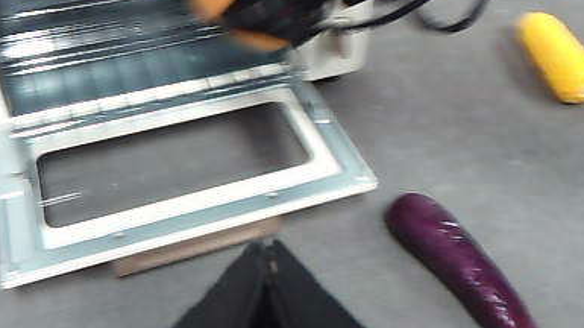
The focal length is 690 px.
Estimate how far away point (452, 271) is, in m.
0.51
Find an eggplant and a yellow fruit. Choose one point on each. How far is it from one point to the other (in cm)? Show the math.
Eggplant: pixel (420, 222), depth ≈ 53.3 cm
Yellow fruit: pixel (572, 73), depth ≈ 66.3 cm
Offset in the image plane ≈ 21.4 cm
Depth offset = 66.3 - 53.3 = 13.0 cm
Straight-line distance = sqrt(offset in the image plane^2 + depth offset^2) = sqrt(21.4^2 + 13.0^2) = 25.0 cm
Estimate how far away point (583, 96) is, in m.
0.66
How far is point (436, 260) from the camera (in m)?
0.52
